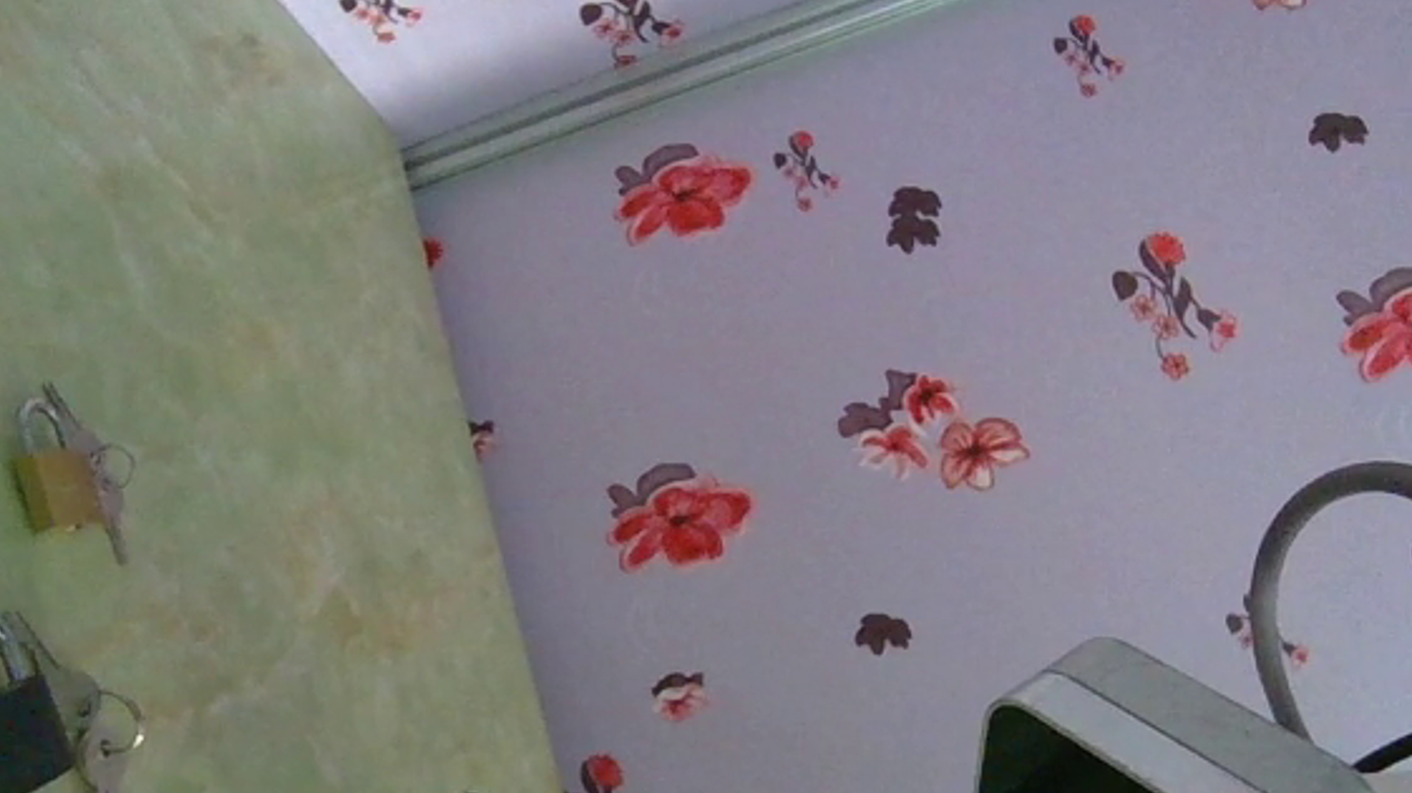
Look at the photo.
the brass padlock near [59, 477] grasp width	2.0 cm
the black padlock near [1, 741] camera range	24.8 cm
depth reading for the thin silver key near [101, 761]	29.4 cm
